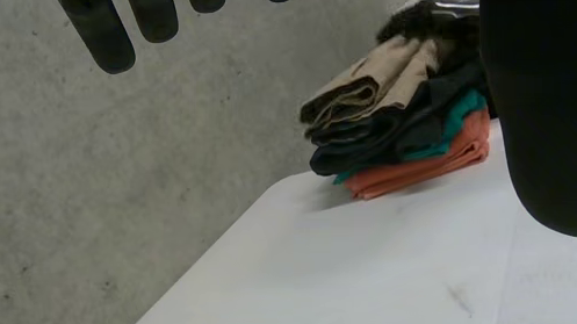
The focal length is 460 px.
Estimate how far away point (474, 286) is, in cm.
41.2
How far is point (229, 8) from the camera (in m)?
1.020
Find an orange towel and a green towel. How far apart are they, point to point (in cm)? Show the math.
Orange towel: at (470, 145), depth ≈ 60.9 cm
Green towel: at (473, 100), depth ≈ 61.9 cm
Gap across the image ≈ 6.3 cm
Depth gap = 61.9 − 60.9 = 1.0 cm
Distance = √(gap across the image² + depth gap²) = √(6.3² + 1.0²) = 6.4 cm
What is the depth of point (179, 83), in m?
0.866
